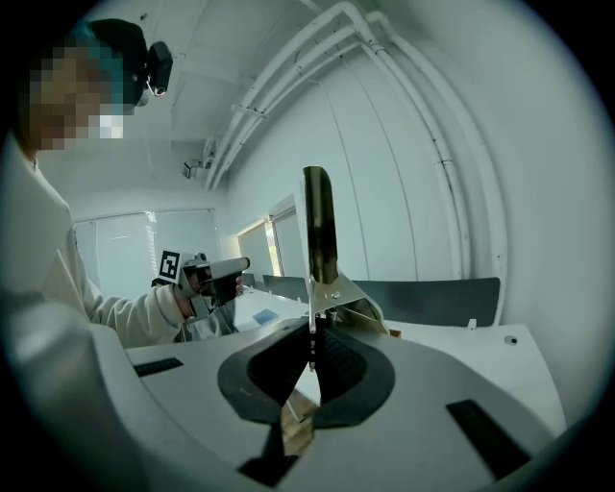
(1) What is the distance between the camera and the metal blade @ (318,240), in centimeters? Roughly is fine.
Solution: 10 cm.
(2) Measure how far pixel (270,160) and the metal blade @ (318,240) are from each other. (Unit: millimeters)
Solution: 1831 mm.
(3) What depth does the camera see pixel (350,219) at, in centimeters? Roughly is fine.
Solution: 97 cm.
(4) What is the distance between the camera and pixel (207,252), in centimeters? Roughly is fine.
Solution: 250 cm.
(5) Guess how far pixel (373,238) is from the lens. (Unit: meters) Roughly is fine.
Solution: 0.87 m.
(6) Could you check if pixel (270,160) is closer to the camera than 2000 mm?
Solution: Yep.
